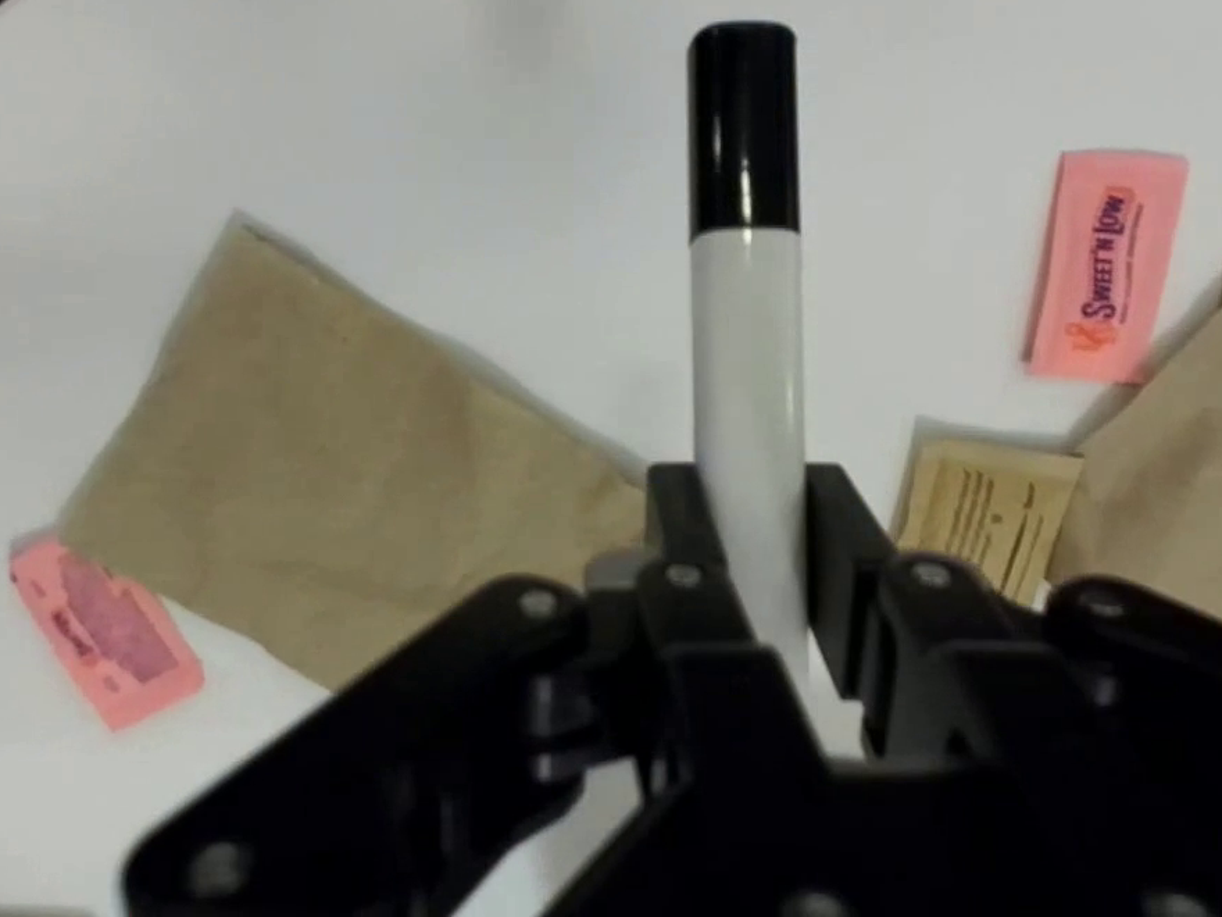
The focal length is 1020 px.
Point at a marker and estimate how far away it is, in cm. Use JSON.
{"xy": [739, 53], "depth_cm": 16.8}
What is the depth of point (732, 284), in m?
0.168
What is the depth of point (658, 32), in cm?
25.8
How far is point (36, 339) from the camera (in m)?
0.276
